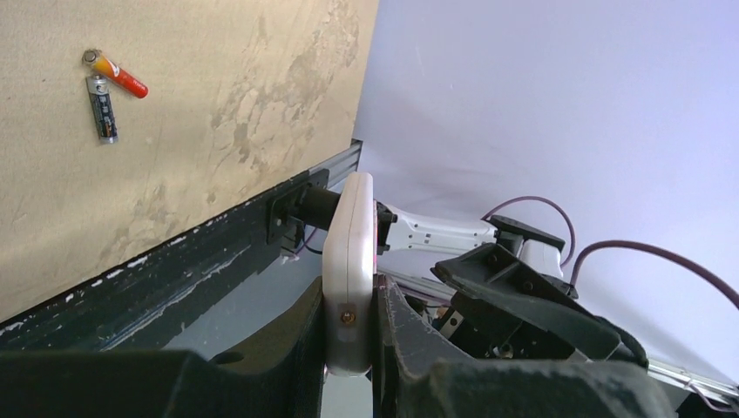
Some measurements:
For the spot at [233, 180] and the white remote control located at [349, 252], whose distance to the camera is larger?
spot at [233, 180]
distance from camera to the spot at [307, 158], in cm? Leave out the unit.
59.7
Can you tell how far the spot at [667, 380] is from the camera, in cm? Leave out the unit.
79.5
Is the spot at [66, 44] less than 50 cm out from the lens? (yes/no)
Yes.
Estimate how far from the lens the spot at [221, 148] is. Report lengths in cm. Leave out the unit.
37.8
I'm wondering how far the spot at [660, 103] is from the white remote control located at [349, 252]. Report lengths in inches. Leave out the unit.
30.5
